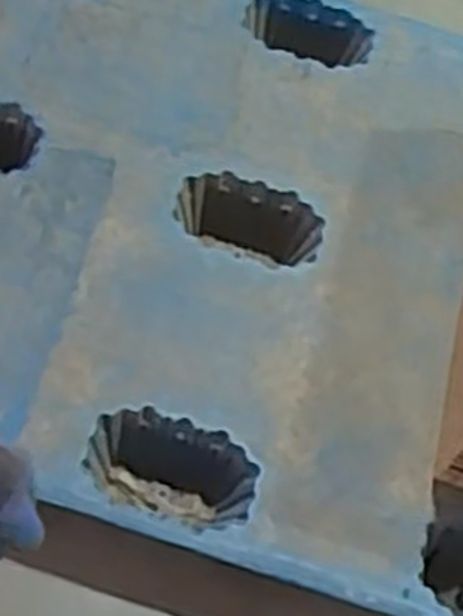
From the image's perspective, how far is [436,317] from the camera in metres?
1.535

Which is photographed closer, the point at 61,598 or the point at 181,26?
the point at 61,598

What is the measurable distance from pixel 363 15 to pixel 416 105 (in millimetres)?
199

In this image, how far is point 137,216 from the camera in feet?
5.017

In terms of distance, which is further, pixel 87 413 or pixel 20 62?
pixel 20 62

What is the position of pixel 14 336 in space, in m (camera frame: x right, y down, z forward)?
(-0.310, 0.038, 1.455)

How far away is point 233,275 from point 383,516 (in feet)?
1.323

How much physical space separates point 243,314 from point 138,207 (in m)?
0.228

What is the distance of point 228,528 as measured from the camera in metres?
1.373

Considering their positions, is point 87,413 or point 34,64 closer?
point 87,413

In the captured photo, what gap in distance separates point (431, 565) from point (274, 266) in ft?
1.564

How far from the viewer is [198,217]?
1.603 metres

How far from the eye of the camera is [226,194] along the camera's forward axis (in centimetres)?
161.5

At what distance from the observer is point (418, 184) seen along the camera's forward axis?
5.360ft

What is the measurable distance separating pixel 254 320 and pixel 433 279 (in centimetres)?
28.9

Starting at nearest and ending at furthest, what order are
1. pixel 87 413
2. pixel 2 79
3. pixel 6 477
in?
pixel 6 477, pixel 87 413, pixel 2 79

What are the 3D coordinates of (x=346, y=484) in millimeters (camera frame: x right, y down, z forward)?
(158, 239, 1429)

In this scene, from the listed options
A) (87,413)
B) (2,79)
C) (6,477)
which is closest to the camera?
(6,477)

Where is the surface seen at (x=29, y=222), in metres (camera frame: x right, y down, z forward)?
(-0.305, -0.130, 1.522)

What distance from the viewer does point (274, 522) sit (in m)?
1.373

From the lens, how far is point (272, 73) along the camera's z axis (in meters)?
1.683

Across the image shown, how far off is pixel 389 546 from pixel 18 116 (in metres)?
0.860

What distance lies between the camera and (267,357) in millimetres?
1487
